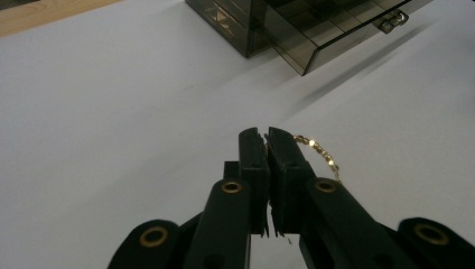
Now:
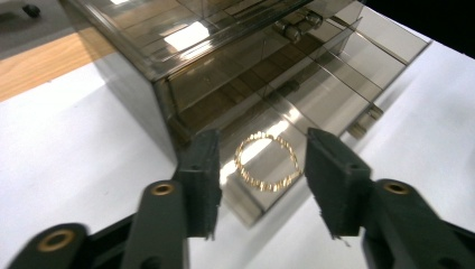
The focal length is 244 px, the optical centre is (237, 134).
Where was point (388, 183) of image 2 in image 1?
on the gripper
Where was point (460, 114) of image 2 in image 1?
out of view
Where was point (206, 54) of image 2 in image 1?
out of view
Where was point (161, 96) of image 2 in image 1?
out of view
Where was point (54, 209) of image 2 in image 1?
[154, 72]
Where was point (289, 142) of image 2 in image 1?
hidden
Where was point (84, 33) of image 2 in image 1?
out of view
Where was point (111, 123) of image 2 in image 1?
[190, 27]
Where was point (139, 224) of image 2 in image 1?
on the gripper
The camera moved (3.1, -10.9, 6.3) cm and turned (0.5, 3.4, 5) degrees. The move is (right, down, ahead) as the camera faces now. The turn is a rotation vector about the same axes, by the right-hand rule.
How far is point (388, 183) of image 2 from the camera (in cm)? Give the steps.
In image 1: it moves with the camera, so can't triangulate
Depth by eye ≈ 7.0 cm
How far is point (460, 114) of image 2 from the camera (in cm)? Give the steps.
In image 1: out of view, so can't triangulate
Depth by eye ≈ 25.1 cm
